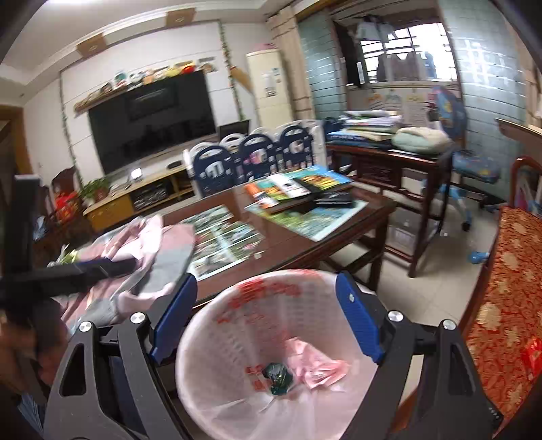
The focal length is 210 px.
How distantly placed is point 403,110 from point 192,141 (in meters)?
3.219

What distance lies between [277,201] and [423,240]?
0.640 metres

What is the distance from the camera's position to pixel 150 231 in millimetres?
601

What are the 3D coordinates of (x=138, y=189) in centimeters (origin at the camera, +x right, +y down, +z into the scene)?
(-153.6, -35.7, 211.0)

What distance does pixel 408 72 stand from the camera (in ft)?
6.745

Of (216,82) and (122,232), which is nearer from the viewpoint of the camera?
(122,232)

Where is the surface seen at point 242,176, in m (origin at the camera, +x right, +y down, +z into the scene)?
(-0.218, -0.362, 1.723)

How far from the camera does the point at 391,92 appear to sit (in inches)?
97.32

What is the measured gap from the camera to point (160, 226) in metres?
0.630

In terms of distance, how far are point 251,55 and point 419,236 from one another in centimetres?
275.4

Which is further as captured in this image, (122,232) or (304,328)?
(122,232)

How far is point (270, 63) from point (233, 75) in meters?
0.611

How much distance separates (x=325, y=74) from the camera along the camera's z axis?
219.1cm

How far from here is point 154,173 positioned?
93.86 inches

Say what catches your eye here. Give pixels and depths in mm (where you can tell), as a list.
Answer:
- bin (217, 399)
- crumpled pink wrapper (318, 369): 311 mm
- dark green wad (278, 374): 307 mm

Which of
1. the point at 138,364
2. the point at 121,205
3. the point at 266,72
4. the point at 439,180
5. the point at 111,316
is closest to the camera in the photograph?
the point at 138,364

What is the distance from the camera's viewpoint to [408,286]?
0.747m

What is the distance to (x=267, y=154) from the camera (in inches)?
68.29
